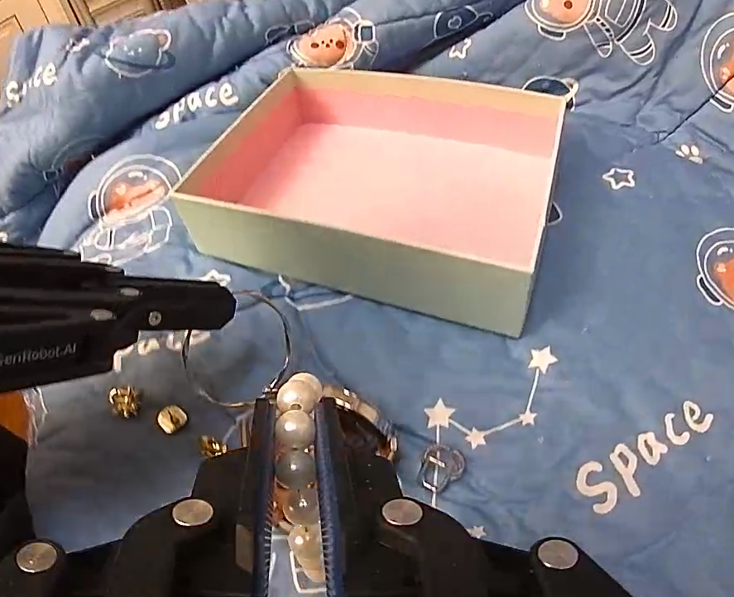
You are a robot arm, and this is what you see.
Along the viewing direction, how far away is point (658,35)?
~28.7 centimetres.

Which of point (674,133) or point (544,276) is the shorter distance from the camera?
Point (544,276).

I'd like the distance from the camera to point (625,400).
~20.9 centimetres.

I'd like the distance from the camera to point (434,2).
~35.0 centimetres.

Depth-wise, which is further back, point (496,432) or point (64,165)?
Point (64,165).

